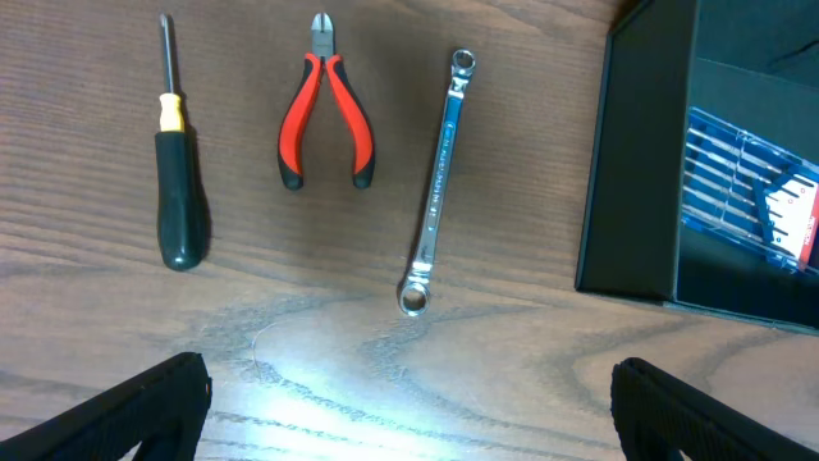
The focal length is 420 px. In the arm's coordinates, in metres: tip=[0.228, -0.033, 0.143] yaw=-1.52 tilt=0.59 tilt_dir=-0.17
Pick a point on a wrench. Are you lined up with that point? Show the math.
Wrench: at (413, 288)
Spot straight below the gripper: (372, 317)
Error right in the image ≈ 0.023 m
Error up in the image ≈ 0.018 m
Image right, in the arm's axes = (cos(yaw), sin(yaw)) = (cos(-1.52), sin(-1.52)) = (0.051, -0.999)
Image up, in the arm's axes = (-sin(yaw), cos(yaw)) = (0.999, 0.051)
Move = error right × image right + error up × image up = 0.023 × (0.051, -0.999) + 0.018 × (0.999, 0.051) = (0.019, -0.022) m
Target = tip + move = (0.228, -0.033) + (0.019, -0.022) = (0.247, -0.055) m
Length of the move = √(0.019² + (-0.022)²) = 0.029 m
Lined up (within 0.02 m)? 0.029 ≥ 0.02, so no
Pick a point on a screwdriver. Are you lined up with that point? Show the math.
Screwdriver: at (183, 213)
Spot straight below the gripper: (372, 317)
Error right in the image ≈ -0.103 m
Error up in the image ≈ 0.056 m
Image right, in the arm's axes = (cos(yaw), sin(yaw)) = (cos(-1.52), sin(-1.52)) = (0.051, -0.999)
Image up, in the arm's axes = (-sin(yaw), cos(yaw)) = (0.999, 0.051)
Move = error right × image right + error up × image up = -0.103 × (0.051, -0.999) + 0.056 × (0.999, 0.051) = (0.051, 0.106) m
Target = tip + move = (0.228, -0.033) + (0.051, 0.106) = (0.279, 0.073) m
Length of the move = √(0.051² + 0.106²) = 0.118 m
Lined up (within 0.02 m)? 0.118 ≥ 0.02, so no
